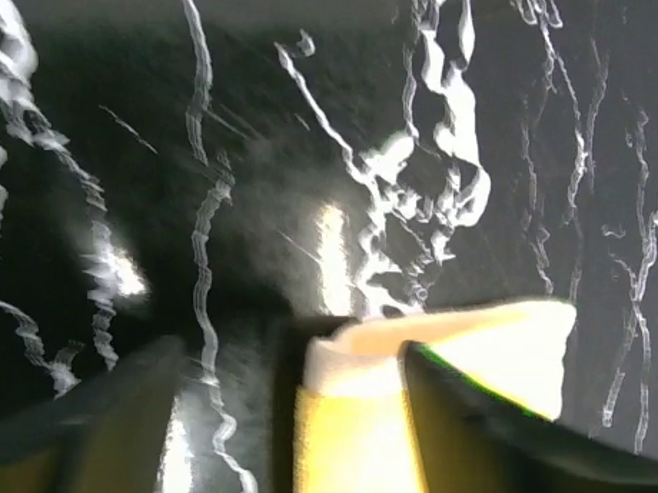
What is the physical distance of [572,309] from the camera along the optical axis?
0.238 metres

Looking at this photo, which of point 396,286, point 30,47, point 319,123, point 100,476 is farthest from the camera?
point 396,286

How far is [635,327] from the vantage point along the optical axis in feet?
0.872

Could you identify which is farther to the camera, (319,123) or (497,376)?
(497,376)

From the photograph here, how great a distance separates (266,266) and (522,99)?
112 millimetres

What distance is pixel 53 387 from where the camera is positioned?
0.443ft

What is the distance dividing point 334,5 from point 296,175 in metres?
0.048

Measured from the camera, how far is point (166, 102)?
0.459 ft

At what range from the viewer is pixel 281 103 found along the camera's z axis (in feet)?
0.512

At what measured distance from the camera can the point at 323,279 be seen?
0.172 metres

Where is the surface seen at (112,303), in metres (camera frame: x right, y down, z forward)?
(-0.056, 0.015, 0.140)

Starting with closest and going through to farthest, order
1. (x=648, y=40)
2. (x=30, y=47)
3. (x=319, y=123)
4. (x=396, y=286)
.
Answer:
(x=30, y=47), (x=319, y=123), (x=396, y=286), (x=648, y=40)

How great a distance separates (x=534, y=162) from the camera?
0.694ft

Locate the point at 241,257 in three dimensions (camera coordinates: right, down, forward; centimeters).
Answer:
(-2.5, 0.3, 15.7)

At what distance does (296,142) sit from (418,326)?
74 millimetres

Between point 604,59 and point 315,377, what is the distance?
0.166 m

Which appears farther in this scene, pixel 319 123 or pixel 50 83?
pixel 319 123

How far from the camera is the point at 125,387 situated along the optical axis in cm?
10.0

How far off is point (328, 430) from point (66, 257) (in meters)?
0.089

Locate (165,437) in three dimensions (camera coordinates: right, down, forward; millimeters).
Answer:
(-39, 46, 129)

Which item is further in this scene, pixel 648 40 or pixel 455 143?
pixel 648 40

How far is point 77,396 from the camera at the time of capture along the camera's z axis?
0.311ft

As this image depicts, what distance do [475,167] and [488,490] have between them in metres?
0.132
